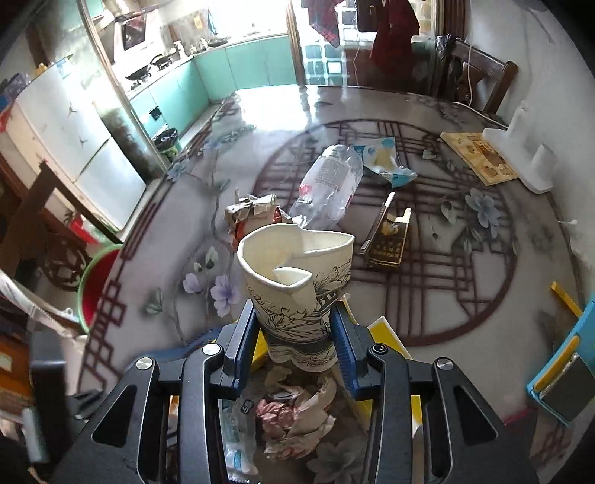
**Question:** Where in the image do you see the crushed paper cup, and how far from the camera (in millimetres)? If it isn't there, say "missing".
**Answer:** (298, 283), 89 mm

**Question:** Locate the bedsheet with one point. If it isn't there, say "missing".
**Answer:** missing

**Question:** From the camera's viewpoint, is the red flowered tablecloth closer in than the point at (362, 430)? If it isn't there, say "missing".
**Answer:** missing

